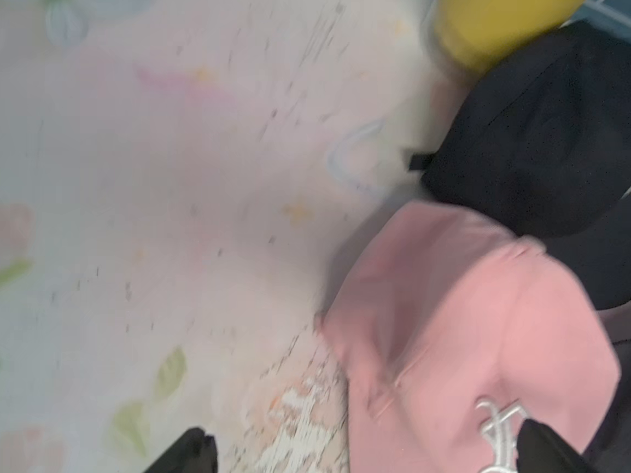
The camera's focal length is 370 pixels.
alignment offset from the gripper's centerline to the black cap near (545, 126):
124 mm to the right; 29 mm up
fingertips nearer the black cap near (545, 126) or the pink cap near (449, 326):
pink cap
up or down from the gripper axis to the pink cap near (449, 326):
down
